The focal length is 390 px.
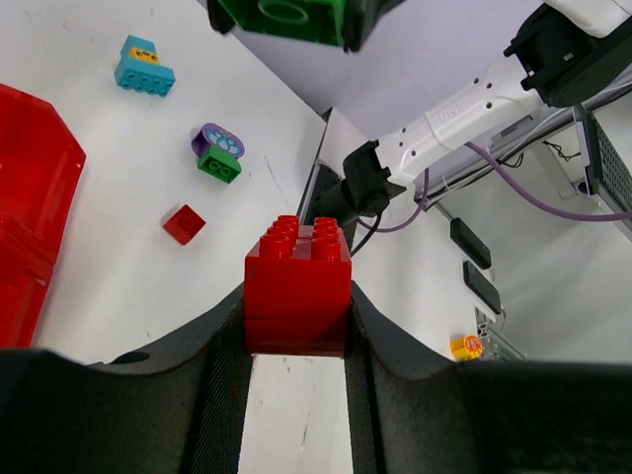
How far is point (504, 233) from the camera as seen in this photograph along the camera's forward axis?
1.094 meters

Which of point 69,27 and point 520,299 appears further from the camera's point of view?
point 520,299

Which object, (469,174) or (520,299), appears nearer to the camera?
(469,174)

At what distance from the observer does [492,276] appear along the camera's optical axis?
1009mm

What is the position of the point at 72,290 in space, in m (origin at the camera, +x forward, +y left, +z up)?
(0.341, 0.216, -0.046)

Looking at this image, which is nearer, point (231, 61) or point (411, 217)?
point (231, 61)

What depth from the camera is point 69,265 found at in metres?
0.348

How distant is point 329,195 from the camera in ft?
1.951

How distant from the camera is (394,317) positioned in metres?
0.658

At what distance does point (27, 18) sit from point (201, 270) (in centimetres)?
33.9

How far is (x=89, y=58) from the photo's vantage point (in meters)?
0.457

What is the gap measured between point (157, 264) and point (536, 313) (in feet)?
4.414

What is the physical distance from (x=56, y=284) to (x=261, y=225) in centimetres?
25.8

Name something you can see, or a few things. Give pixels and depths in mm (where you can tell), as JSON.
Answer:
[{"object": "green lego", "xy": [286, 15]}, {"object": "light blue lego", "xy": [142, 68], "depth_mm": 466}, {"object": "small red lego", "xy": [185, 222], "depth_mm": 429}]

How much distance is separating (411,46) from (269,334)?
2.379ft

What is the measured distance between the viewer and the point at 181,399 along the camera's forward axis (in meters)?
0.062

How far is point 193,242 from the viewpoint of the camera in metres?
0.448

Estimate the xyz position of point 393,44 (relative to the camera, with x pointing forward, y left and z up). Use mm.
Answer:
(704, -145, 357)
